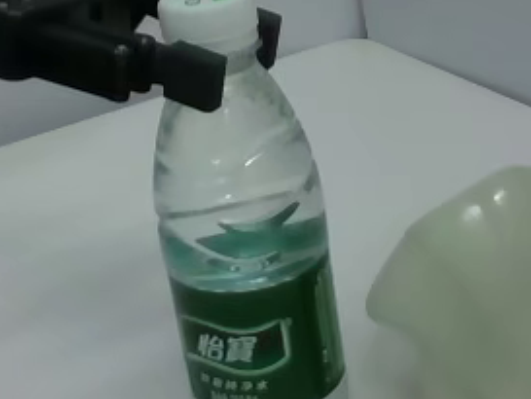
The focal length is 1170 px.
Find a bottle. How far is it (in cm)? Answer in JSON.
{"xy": [238, 197], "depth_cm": 39.7}
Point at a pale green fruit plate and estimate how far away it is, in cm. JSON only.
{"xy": [489, 279], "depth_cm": 49.1}
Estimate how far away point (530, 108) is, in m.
0.73
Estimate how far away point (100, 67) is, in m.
0.37
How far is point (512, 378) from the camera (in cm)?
46.3
